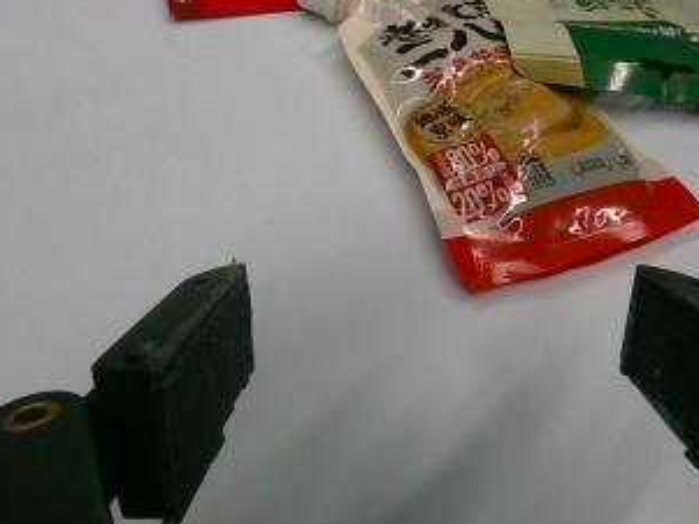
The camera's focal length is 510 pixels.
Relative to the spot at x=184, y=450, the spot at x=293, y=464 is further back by 5.2 cm.
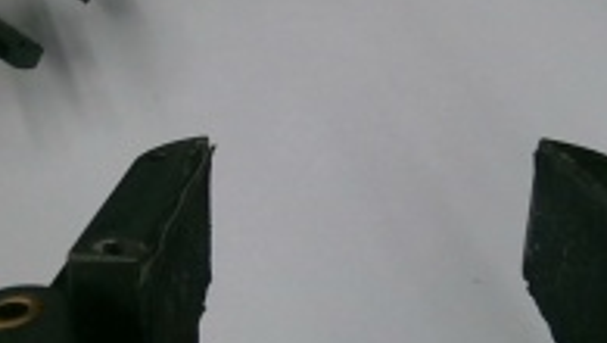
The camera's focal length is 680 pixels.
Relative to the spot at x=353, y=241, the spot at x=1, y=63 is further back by 9.1 cm.
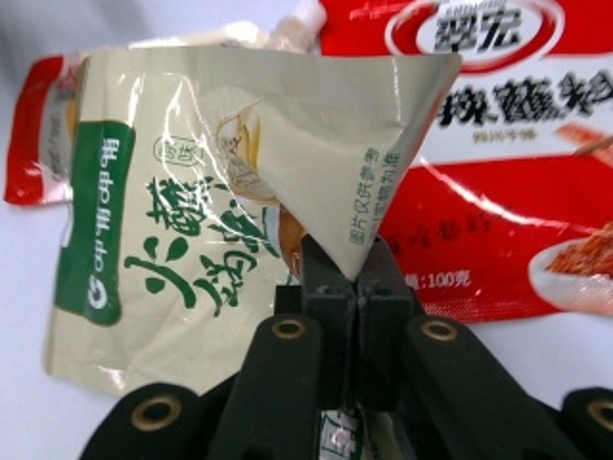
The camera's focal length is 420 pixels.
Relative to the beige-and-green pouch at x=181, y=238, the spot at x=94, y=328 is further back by 2.4 cm.
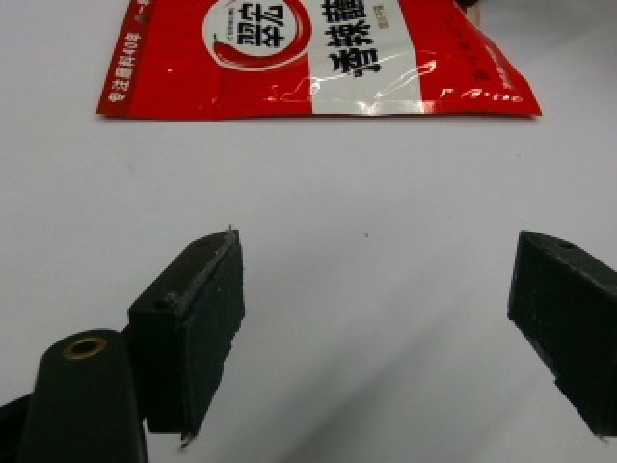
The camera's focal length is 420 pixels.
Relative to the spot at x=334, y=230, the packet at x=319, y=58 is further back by 5.8 cm.
